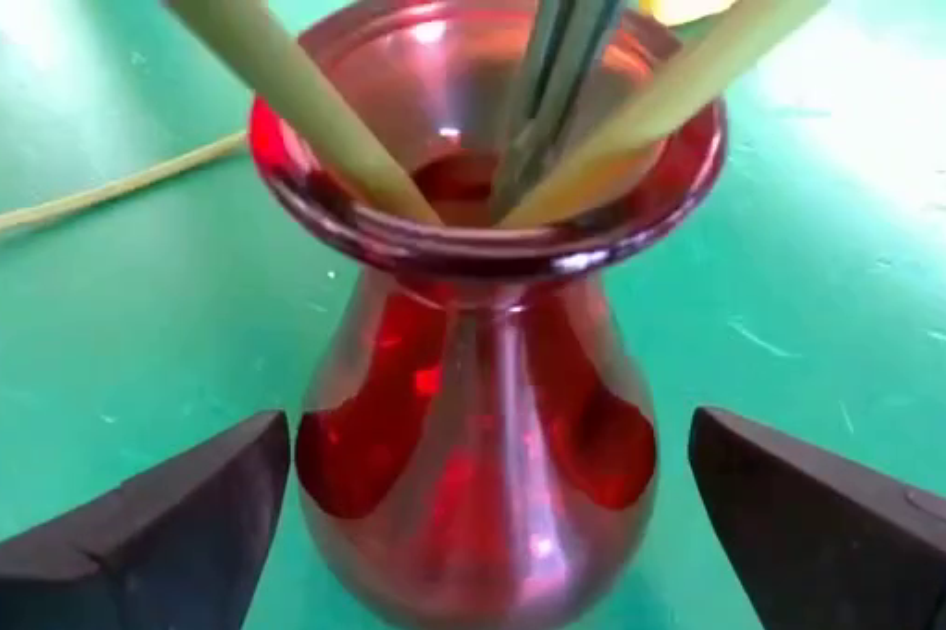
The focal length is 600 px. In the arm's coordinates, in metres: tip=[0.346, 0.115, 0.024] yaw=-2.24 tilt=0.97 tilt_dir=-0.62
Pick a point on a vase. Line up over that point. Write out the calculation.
Vase: pixel (476, 441)
Going straight down, the gripper lands at: (502, 436)
Offset right in the picture ≈ -0.004 m
Offset up in the picture ≈ -0.008 m
Picture right, in the arm's axes = (cos(yaw), sin(yaw)) = (cos(-2.24), sin(-2.24)) = (-0.620, -0.784)
Picture up, in the arm's axes = (-sin(yaw), cos(yaw)) = (0.784, -0.620)
Move = offset right × picture right + offset up × picture up = -0.004 × (-0.620, -0.784) + (-0.008) × (0.784, -0.620) = (-0.004, 0.008) m
Target = tip + move = (0.346, 0.115) + (-0.004, 0.008) = (0.342, 0.123) m
Length of the move = √((-0.004)² + 0.008²) = 0.009 m
Lined up before moving (within 0.02 m)? 0.009 < 0.02, so yes
